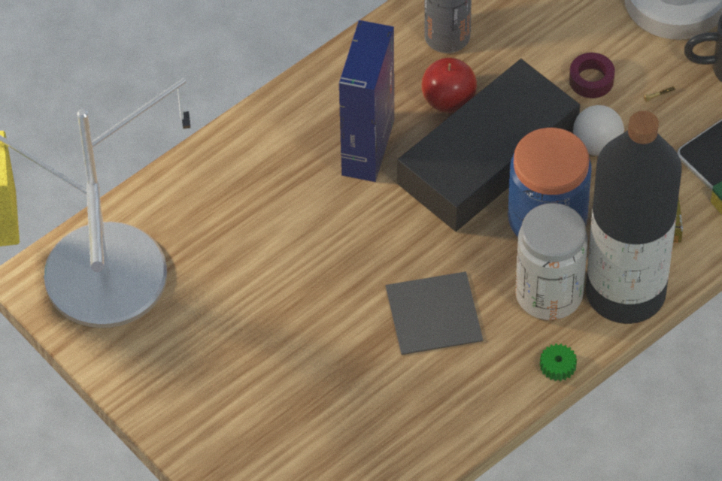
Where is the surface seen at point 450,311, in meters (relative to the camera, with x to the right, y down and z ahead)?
(0.098, 0.077, 3.440)

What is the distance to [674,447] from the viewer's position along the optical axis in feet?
13.796

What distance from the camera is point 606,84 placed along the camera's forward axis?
3.588 metres

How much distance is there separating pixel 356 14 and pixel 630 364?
0.706 m

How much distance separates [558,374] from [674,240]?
0.221 m

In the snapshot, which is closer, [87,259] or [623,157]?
[623,157]

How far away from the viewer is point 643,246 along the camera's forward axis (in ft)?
10.850

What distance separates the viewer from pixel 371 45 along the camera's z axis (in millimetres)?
3427

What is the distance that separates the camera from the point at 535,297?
3.400 meters

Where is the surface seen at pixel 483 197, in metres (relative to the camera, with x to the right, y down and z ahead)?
(0.136, -0.048, 3.499)

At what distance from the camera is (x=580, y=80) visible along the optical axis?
3.592 metres

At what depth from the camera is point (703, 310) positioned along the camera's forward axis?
4324 mm

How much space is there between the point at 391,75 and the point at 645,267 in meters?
0.373

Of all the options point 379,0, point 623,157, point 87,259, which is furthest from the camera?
point 379,0

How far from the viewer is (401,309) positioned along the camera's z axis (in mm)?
3443

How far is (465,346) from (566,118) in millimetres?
300
